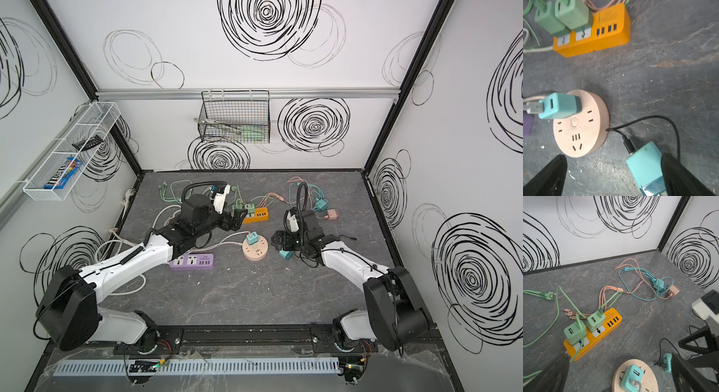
> Q: how far are the fingertips from the round hub at pixel [588, 137]? Use cm. Round it.
8 centimetres
> Is the gripper currently to the right of the charger at pixel [559, 106], so that it must move left?
Yes
> What's the z-distance of the charger at pixel [559, 106] from the camera? Use cm. Round it.
15 centimetres
